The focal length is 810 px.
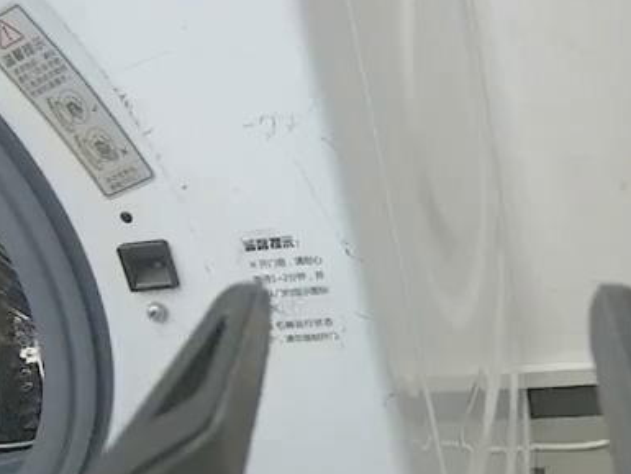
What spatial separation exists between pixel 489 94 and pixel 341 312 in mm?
538

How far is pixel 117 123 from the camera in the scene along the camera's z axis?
1.067 ft

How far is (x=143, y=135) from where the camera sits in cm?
30.2

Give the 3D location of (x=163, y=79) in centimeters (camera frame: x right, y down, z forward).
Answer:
(-5.2, -5.5, 29.0)

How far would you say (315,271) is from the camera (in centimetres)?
30.5

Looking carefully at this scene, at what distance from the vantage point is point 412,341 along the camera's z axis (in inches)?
13.77

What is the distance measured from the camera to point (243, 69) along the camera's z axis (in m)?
0.280

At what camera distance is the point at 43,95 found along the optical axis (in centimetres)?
33.0

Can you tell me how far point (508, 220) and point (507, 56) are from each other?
17.2cm

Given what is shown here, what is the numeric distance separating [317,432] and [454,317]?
15.7cm

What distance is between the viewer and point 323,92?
28.0 centimetres

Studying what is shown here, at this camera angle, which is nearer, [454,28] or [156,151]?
[156,151]

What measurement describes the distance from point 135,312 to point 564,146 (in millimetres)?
556

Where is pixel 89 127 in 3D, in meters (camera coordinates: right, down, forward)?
(-0.088, -0.043, 0.330)

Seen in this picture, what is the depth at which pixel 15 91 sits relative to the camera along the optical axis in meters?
0.334

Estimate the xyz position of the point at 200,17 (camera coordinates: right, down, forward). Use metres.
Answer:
(-0.038, -0.073, 0.277)

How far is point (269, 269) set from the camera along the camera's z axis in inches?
12.22

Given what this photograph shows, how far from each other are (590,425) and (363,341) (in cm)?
67.3

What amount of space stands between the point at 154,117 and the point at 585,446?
0.720 metres
